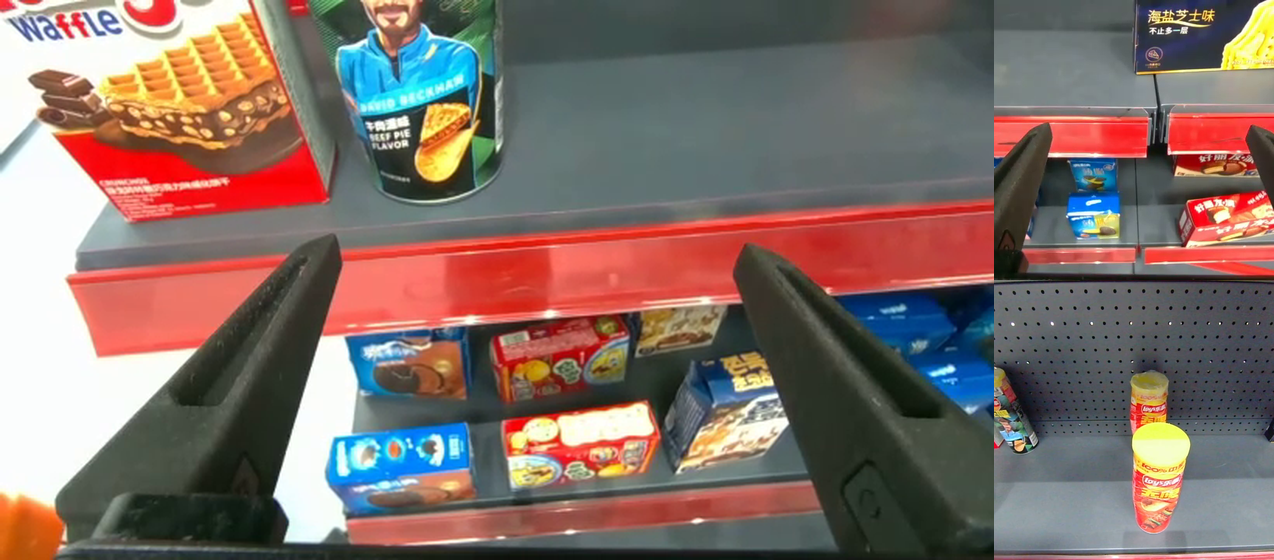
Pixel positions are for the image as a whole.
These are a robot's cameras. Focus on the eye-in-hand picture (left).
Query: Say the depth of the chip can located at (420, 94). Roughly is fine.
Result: The chip can located at (420, 94) sits about 0.19 m away.
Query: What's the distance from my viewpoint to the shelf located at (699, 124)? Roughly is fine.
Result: About 0.26 m from the camera.
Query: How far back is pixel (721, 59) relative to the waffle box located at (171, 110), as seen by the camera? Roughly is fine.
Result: Roughly 0.11 m.
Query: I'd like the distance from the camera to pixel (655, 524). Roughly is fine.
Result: Depth: 0.55 m.
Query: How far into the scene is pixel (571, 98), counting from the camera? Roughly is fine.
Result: Somewhere near 0.28 m.
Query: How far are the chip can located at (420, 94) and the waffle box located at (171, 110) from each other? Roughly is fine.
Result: They're about 0.09 m apart.
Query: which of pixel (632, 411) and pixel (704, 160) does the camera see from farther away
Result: The more distant is pixel (632, 411).
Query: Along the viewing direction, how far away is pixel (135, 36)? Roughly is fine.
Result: About 0.17 m.
